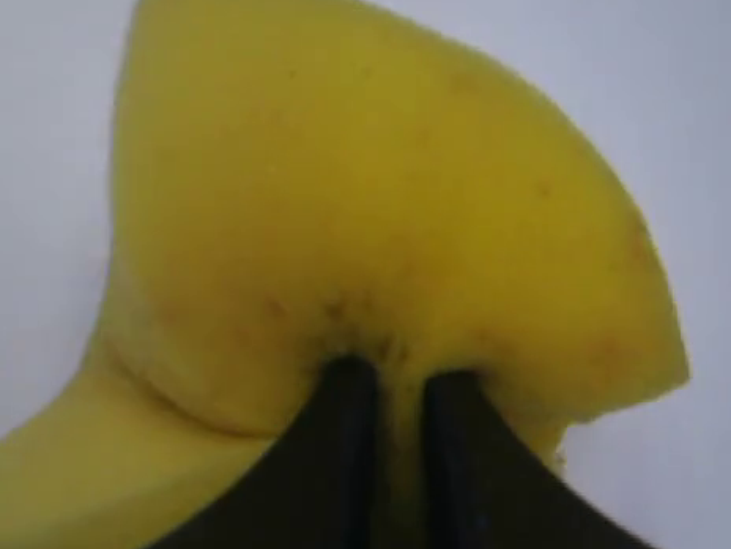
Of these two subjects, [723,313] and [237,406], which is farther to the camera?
[723,313]

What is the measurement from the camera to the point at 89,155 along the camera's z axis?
0.567 feet

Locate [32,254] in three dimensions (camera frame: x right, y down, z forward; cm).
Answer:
(-7.0, -0.4, 16.7)

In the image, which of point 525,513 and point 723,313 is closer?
point 525,513

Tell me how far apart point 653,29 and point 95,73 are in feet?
0.435

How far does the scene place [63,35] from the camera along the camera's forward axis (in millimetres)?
180

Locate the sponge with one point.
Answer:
(359, 199)

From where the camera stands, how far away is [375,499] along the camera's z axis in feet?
0.362

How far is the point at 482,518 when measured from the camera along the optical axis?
74mm

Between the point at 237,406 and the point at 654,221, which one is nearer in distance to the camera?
the point at 237,406

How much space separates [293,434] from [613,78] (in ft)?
0.429

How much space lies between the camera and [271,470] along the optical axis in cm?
8.4

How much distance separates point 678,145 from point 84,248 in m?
0.136

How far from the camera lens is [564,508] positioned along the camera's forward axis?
0.077 metres

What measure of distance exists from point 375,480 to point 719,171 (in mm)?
118

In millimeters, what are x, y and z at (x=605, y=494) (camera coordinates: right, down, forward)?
(50, 45, 161)

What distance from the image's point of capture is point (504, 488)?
81mm

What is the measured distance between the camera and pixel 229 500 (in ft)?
0.256
